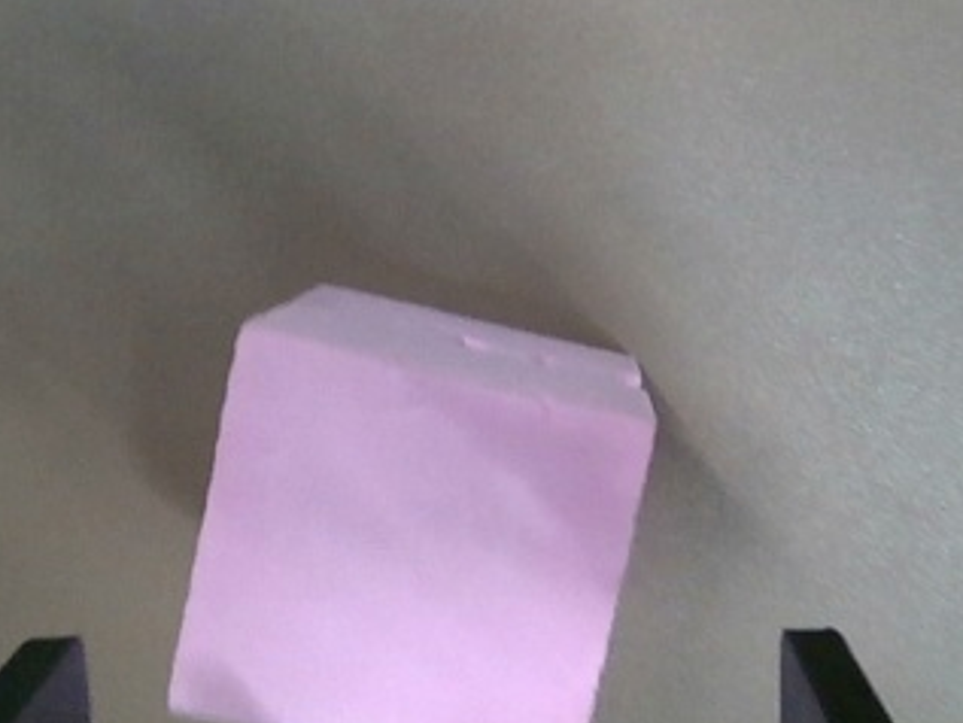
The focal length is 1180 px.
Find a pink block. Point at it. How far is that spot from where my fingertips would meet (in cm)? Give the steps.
Where the fingertips would meet: pixel (437, 648), depth ~ 16.4 cm
Pink block: pixel (417, 536), depth ~ 16.8 cm
Forward = object depth - fingertip depth = 16.8 - 16.4 = 0.4 cm
Right of the fingertips ~ -0.3 cm
Down from the fingertips ~ -1.5 cm
Straight-line distance = sqrt(forward**2 + right**2 + down**2) = sqrt(0.4**2 + (-0.3)**2 + (-1.5)**2) = 1.6 cm
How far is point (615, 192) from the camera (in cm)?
22.3
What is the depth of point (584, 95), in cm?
22.2
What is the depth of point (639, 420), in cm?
16.6
